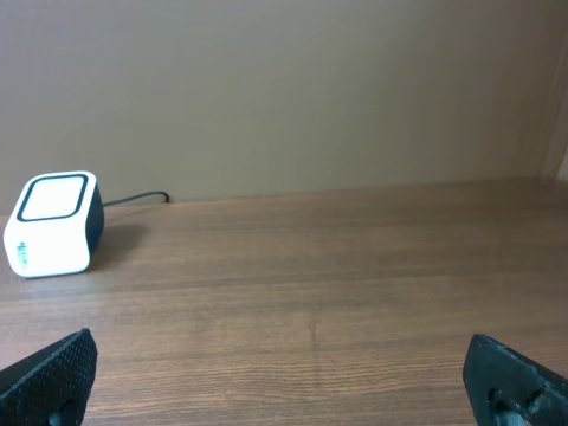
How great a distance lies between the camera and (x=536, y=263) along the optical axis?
43.5cm

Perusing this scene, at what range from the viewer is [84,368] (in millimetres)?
90

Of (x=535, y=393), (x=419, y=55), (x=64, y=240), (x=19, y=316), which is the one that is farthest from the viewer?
(x=419, y=55)

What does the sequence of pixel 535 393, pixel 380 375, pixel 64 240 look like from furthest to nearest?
1. pixel 64 240
2. pixel 380 375
3. pixel 535 393

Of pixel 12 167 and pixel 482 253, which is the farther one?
pixel 12 167

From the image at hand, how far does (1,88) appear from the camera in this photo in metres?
0.526

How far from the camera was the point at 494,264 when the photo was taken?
1.435 ft

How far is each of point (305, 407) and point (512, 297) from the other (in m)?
0.244

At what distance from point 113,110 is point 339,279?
15.86 inches

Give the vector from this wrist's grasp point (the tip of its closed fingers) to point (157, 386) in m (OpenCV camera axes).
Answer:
(-0.099, 0.103, 0.207)

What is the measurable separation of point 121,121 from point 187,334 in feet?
1.170

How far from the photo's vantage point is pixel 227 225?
542 millimetres

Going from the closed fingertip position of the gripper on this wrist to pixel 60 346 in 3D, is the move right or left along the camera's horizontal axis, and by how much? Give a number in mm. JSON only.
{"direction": "left", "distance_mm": 47}

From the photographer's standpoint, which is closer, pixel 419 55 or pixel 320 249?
pixel 320 249

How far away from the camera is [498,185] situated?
0.640 metres

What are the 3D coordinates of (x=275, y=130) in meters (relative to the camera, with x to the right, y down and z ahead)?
(-0.013, -0.126, 0.588)

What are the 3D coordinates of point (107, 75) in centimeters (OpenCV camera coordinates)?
(-24.7, -19.3, 53.1)

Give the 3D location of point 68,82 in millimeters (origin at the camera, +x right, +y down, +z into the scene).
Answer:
(-303, -183, 531)

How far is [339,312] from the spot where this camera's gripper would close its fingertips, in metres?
0.291

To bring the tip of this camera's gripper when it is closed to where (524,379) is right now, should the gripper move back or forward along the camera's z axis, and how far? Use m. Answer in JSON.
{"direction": "back", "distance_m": 0.022}

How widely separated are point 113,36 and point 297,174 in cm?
32.8

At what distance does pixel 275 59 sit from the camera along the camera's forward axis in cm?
54.2

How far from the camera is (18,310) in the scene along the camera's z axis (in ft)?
1.288

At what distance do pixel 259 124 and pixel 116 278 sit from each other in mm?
297

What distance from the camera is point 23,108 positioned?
541 millimetres

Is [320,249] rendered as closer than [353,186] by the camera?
Yes

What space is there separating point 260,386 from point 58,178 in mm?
380
